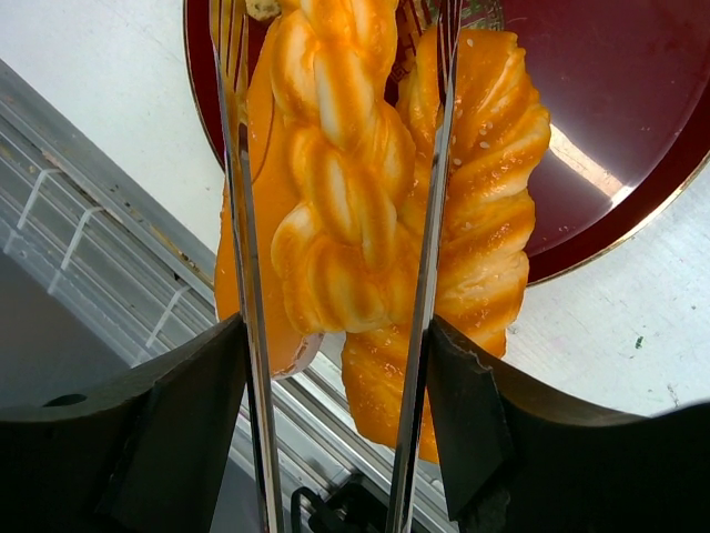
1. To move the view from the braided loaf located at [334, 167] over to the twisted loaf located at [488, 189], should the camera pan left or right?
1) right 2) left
1
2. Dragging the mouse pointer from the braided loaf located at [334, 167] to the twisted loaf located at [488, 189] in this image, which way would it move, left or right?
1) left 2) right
2
